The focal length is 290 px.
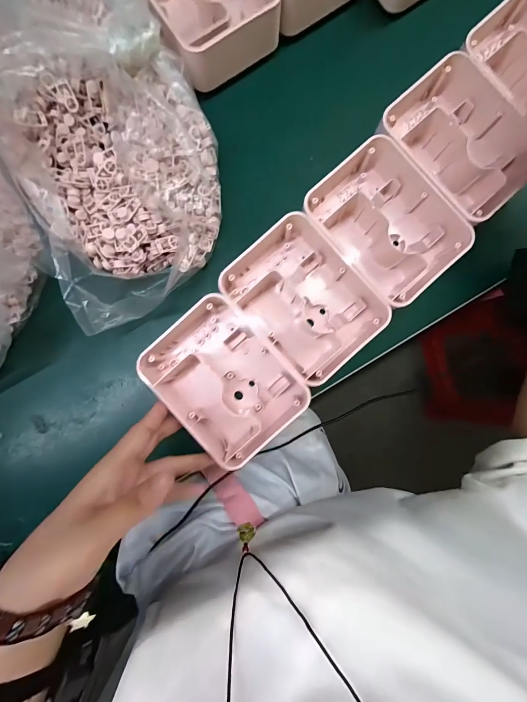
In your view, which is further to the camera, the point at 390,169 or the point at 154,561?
the point at 154,561

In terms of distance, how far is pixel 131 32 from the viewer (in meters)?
0.226

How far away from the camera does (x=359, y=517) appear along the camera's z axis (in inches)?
10.75

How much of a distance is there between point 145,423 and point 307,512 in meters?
0.198

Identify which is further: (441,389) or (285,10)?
(441,389)

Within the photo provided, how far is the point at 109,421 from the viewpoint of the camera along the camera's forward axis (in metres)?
0.292

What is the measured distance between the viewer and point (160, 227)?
0.263 m

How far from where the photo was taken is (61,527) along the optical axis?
0.171m

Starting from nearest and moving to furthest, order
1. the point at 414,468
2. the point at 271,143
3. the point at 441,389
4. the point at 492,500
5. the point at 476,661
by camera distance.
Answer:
the point at 476,661, the point at 492,500, the point at 271,143, the point at 414,468, the point at 441,389

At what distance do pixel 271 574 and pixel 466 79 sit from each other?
1.484 ft

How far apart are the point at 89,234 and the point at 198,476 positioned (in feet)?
1.030

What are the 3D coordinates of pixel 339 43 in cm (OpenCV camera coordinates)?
(7.8, -31.6, 30.3)

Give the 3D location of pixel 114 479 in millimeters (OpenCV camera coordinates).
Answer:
(-96, 83, 190)

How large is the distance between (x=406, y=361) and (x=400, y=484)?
1.168 ft

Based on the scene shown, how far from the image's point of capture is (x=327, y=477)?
0.409 m

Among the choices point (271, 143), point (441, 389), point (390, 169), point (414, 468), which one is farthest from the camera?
point (441, 389)

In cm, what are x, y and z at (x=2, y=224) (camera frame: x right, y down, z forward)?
(-23.4, -11.3, 26.4)

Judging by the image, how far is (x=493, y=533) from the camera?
217 millimetres

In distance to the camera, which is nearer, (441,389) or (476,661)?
(476,661)

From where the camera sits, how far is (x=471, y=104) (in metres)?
0.269

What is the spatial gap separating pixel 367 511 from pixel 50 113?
18.85 inches

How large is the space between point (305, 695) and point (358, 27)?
1.752 ft

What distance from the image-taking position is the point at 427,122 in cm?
26.8
